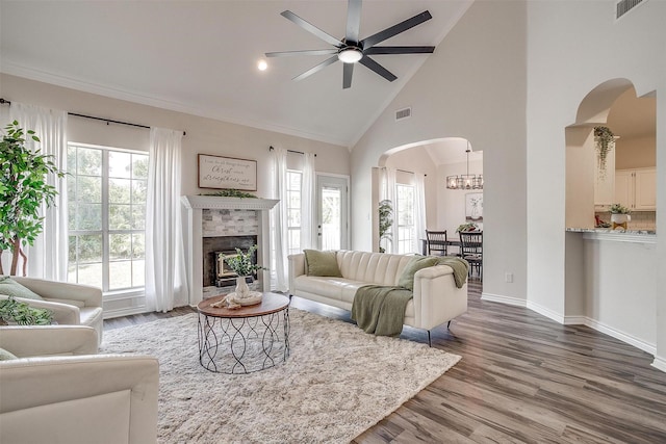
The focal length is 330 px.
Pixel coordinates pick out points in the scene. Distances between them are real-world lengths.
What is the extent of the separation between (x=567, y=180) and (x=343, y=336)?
3.26 meters

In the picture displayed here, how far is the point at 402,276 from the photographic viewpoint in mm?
3848

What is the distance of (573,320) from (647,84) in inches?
103

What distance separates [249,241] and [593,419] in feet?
15.7

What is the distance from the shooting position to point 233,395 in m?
2.39

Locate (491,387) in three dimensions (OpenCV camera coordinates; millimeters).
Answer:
(1201, 1252, 2494)

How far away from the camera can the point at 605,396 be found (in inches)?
92.6

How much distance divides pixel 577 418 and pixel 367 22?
16.4 ft

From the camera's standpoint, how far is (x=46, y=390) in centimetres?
112

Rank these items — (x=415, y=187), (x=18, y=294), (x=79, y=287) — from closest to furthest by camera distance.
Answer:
(x=18, y=294), (x=79, y=287), (x=415, y=187)

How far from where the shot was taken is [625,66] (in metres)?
3.19

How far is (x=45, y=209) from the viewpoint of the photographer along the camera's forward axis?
3.78 metres

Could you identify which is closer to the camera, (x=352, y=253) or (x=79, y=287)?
(x=79, y=287)

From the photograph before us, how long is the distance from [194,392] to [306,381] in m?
0.83

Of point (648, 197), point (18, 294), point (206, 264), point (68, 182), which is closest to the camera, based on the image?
point (18, 294)

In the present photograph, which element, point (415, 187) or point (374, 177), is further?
point (415, 187)

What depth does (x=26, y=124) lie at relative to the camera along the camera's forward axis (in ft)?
12.2

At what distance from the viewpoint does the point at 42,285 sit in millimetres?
3014

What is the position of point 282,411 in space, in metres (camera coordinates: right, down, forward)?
(-0.33, 1.26, 2.19)

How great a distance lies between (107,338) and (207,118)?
3389 mm

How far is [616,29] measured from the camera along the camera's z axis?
3.29 meters

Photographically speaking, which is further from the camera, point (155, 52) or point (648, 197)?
point (648, 197)

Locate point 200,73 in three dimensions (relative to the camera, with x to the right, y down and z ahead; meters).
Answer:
(-1.86, -2.08, 4.61)
